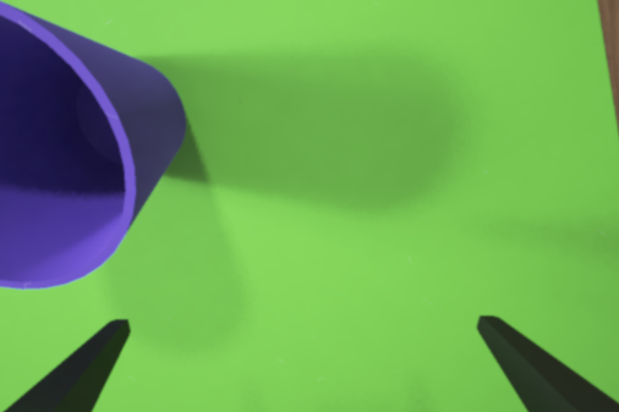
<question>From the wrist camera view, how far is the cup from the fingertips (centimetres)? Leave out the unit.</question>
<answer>15.6</answer>
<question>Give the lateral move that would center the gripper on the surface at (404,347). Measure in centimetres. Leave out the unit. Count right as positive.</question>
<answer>+8.5</answer>
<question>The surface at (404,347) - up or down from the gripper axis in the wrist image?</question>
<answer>down</answer>
